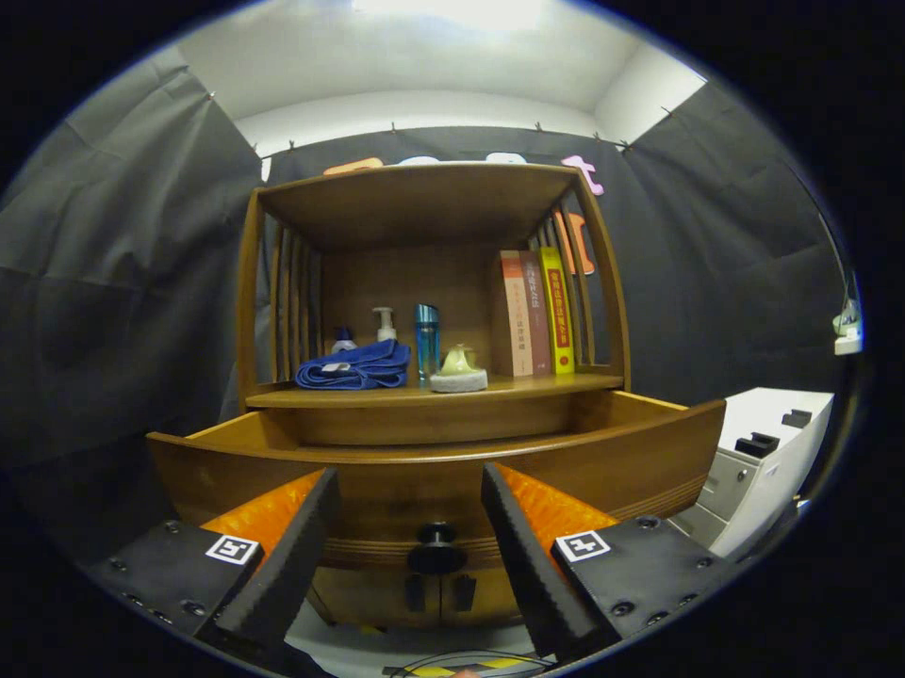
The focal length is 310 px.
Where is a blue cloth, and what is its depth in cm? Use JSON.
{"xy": [377, 361], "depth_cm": 54.2}
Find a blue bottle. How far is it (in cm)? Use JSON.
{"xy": [427, 314], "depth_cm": 72.5}
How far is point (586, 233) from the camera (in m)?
1.113
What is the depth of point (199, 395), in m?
0.861
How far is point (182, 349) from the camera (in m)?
0.791
